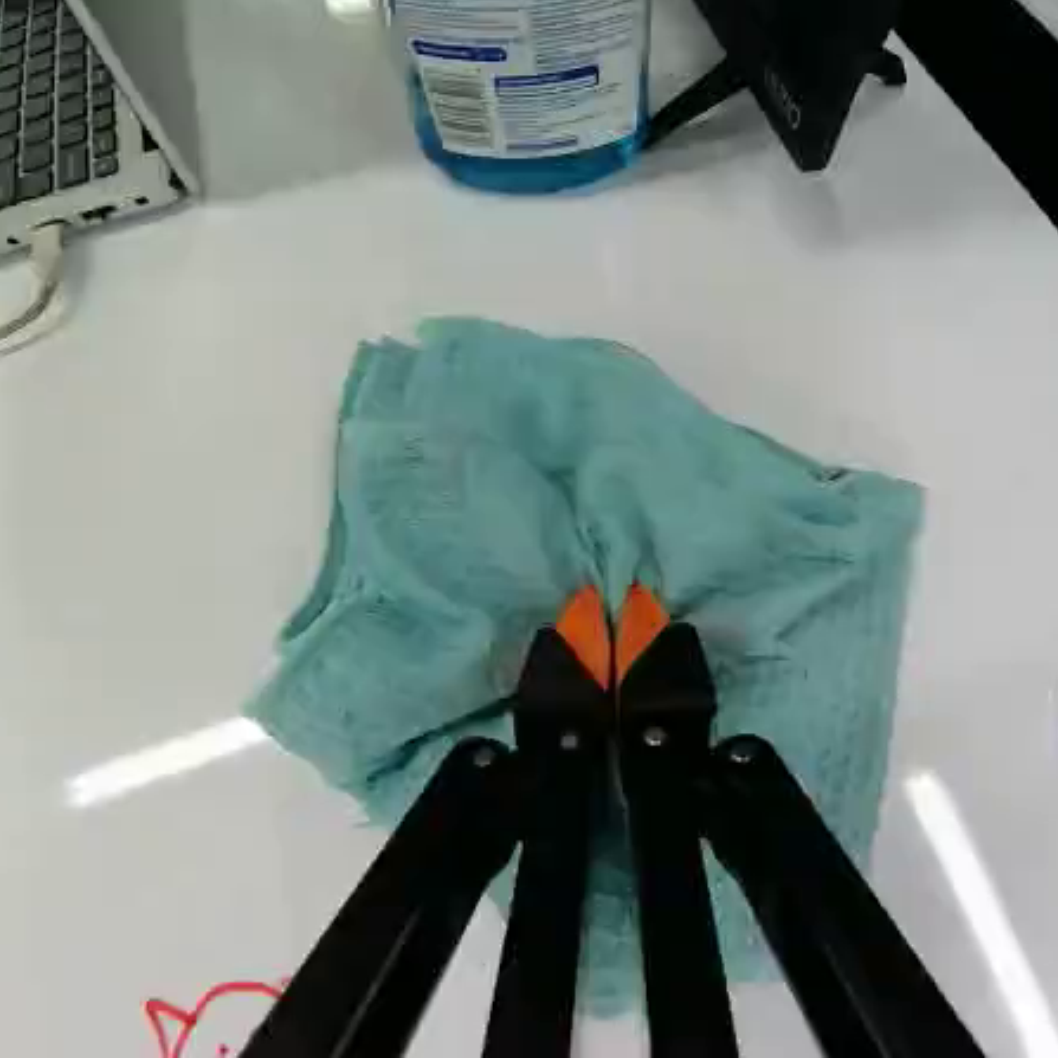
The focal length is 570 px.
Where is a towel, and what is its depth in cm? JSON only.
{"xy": [784, 538], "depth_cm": 20.3}
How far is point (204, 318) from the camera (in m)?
0.255
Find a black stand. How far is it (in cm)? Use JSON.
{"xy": [796, 29], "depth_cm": 20.8}
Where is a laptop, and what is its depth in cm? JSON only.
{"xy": [39, 100], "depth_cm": 28.3}
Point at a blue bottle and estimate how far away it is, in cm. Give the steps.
Location: (524, 76)
Opposite edges: (410, 57), (647, 57)
Span in pixels = 647 - 410 = 237 px
Actual span ≈ 9.6 cm
Depth = focal length * actual span / span in pixels = 570 * 9.6 / 237 = 23.1 cm
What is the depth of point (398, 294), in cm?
26.1
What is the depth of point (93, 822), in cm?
18.9
